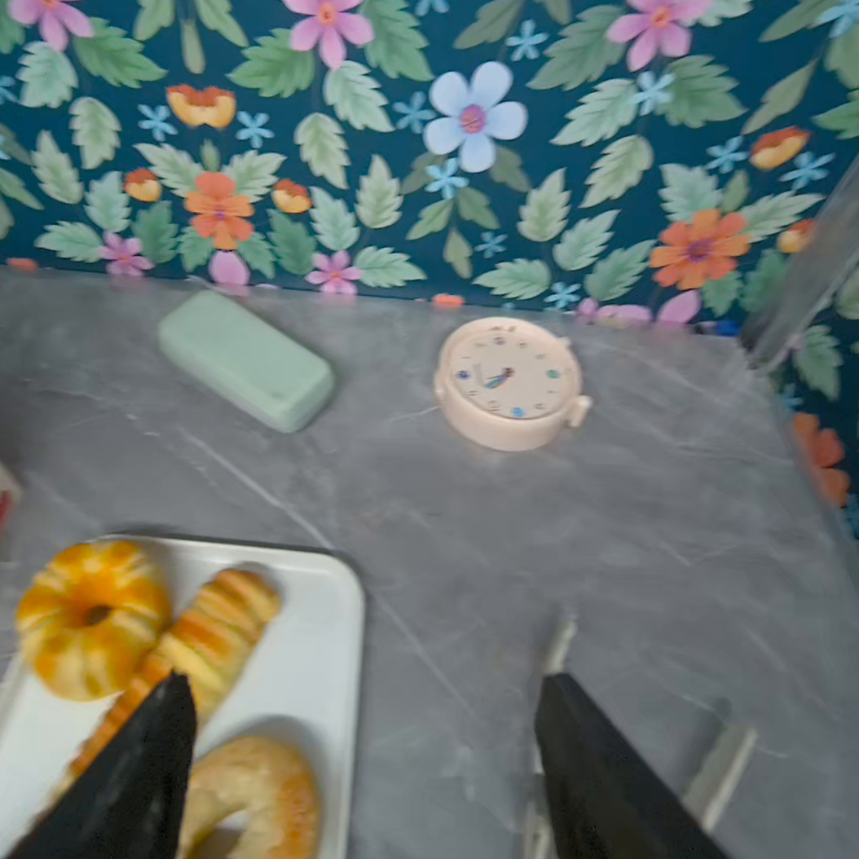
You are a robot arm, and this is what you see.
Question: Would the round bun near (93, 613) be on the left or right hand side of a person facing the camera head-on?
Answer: Right.

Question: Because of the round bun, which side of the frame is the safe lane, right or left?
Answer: Right.

